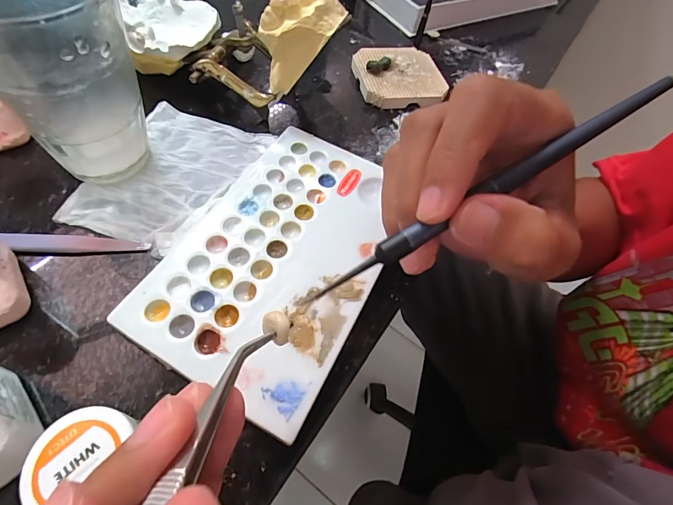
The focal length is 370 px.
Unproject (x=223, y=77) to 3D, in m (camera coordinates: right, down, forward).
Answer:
(-0.073, -0.113, 0.227)

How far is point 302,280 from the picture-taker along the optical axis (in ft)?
0.586

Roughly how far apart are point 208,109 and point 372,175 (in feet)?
0.492

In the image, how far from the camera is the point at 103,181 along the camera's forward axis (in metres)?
0.200

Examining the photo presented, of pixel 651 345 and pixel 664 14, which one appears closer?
pixel 651 345

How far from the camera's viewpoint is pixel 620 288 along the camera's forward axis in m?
0.283

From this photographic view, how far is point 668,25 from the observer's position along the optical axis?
2.588 ft

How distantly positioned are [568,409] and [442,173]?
313 mm

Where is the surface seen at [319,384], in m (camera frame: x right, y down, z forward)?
(-0.008, 0.054, 0.154)

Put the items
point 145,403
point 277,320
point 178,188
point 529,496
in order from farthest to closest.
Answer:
point 178,188 → point 529,496 → point 145,403 → point 277,320

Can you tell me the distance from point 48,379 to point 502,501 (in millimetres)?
208

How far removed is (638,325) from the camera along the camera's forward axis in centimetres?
27.7

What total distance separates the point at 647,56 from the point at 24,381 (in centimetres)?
114.7

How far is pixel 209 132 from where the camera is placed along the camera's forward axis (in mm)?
235

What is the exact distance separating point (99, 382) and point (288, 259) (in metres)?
0.096

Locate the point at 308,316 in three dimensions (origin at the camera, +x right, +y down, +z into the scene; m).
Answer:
(-0.013, 0.029, 0.169)

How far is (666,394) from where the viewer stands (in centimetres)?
21.8

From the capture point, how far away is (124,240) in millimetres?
185

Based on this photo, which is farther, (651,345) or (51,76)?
(651,345)

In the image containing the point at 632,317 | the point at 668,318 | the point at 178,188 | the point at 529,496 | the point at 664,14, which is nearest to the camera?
the point at 529,496

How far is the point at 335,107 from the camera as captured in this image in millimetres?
266

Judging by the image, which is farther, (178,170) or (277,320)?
(178,170)
